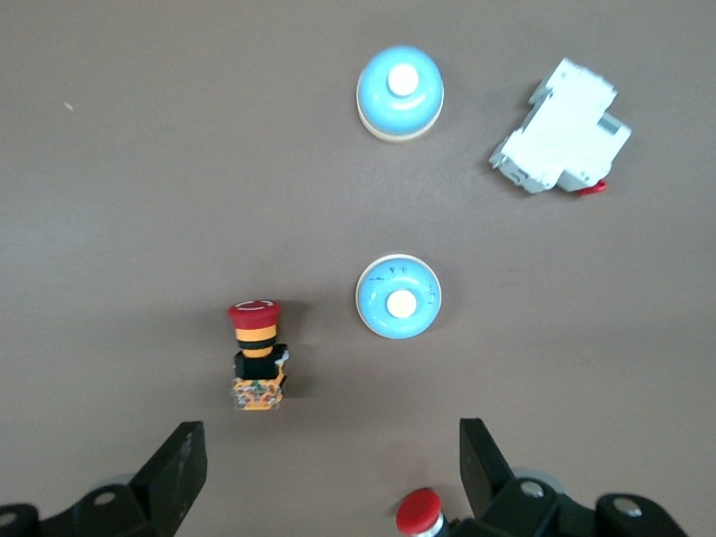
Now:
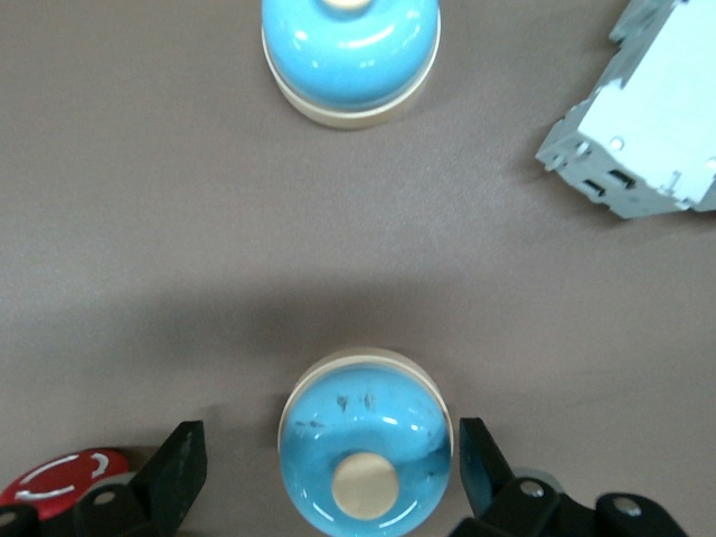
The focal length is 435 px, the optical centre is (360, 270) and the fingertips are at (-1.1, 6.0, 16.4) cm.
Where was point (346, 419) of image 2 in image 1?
[393, 276]
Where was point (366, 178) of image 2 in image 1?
[403, 168]
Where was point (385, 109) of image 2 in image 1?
[415, 135]
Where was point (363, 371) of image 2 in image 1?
[400, 259]
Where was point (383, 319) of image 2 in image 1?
[409, 238]
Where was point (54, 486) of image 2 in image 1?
[253, 307]
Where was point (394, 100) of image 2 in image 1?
[419, 130]
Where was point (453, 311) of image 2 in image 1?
[444, 236]
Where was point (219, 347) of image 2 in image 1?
[328, 250]
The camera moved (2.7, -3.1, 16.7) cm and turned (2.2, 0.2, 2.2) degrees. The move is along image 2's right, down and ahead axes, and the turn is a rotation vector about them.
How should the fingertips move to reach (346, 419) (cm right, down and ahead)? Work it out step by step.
In image 1: (393, 276)
Lens distortion: small
With the camera's turn undone = (393, 276) rotated by (-2.2, -0.2, -2.2) degrees = (392, 291)
Disparity in y = 291 - 419 = -128 px
Pixels from centre = 291 - 270 = 21 px
Depth = (focal length * move down - pixels from centre * move ahead) / disparity = (435 * (-3.1) - 21 * 16.7) / (-128) = (-1348.5 - 350.7) / (-128) = -1699.2 / (-128) = 13.3 cm
Right of the camera = (x - centre x) * depth / focal length = (346 - 360) * 13.3 / 435 = -0.4 cm
Down from the camera = (y - centre y) * depth / focal length = (419 - 270) * 13.3 / 435 = 4.6 cm
Offset = (right, down, depth) - fingertips = (-0.4, 4.6, 13.3) - (-1.1, 6.0, 16.4) = (0.7, -1.4, -3.1) cm
Between the fingers? maybe
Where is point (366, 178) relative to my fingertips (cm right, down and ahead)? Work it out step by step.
In image 1: (403, 168)
Lens distortion: small
With the camera's turn undone = (403, 168) rotated by (-2.2, -0.2, -2.2) degrees = (398, 184)
Disparity in x = 398 - 366 = 32 px
Pixels from centre = 398 - 360 = 38 px
Depth = (focal length * move right - pixels from centre * move ahead) / disparity = (435 * 2.7 - 38 * 16.7) / 32 = (1174.5 - 634.6) / 32 = 539.9 / 32 = 16.9 cm
Right of the camera = (x - centre x) * depth / focal length = (366 - 360) * 16.9 / 435 = 0.2 cm
Down from the camera = (y - centre y) * depth / focal length = (178 - 270) * 16.9 / 435 = -3.6 cm
Offset = (right, down, depth) - fingertips = (0.2, -3.6, 16.9) - (-1.1, 6.0, 16.4) = (1.3, -9.6, 0.5) cm
Between the fingers? no
